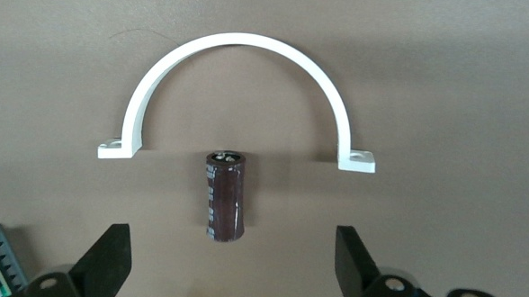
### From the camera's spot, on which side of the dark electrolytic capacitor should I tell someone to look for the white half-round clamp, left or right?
left

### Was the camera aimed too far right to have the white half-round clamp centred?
yes

